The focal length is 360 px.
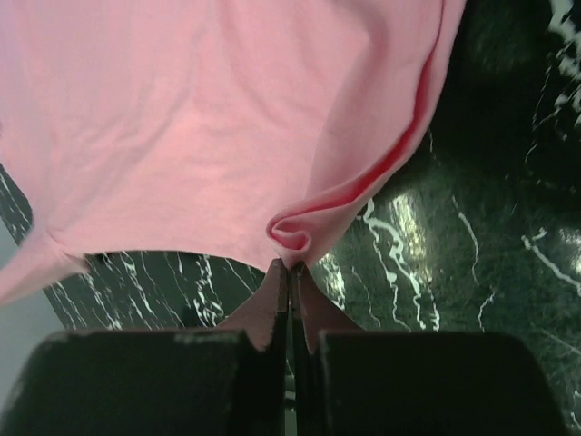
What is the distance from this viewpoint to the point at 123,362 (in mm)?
33

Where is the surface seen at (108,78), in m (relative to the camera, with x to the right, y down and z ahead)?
(-0.162, -0.125, 0.308)

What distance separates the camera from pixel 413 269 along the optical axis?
21.9 centimetres

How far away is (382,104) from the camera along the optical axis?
0.599ft

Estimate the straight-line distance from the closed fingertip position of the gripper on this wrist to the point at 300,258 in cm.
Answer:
0.9

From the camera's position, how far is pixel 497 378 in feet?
0.103

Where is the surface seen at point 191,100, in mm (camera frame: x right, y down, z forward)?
(-76, -90, 262)

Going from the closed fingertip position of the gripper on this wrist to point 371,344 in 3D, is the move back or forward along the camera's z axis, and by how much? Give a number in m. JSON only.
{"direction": "back", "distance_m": 0.116}

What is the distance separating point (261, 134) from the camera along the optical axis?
240 millimetres

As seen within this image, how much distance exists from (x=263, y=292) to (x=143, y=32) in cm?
24.9

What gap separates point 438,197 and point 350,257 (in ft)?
0.242

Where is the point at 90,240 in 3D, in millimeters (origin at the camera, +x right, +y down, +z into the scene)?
(-236, 21, 409)

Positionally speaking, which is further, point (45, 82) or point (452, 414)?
point (45, 82)

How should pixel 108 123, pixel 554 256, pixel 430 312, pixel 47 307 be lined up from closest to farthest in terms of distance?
1. pixel 554 256
2. pixel 430 312
3. pixel 108 123
4. pixel 47 307

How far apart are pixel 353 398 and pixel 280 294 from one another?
7.4 cm

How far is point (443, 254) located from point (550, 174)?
67 millimetres

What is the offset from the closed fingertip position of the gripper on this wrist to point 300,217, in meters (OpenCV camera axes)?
(0.005, -0.021, 0.025)

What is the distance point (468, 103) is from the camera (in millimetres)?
168

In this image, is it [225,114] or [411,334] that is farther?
[225,114]

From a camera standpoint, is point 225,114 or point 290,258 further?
point 225,114

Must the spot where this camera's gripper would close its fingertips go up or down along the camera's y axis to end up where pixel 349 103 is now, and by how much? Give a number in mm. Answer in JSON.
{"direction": "up", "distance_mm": 84}

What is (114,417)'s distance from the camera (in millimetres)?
30

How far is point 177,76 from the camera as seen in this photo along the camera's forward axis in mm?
261

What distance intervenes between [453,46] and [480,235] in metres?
0.096

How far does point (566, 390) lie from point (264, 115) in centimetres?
23.9

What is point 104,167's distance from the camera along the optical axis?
0.353 meters

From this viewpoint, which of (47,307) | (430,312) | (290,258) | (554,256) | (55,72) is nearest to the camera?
(290,258)
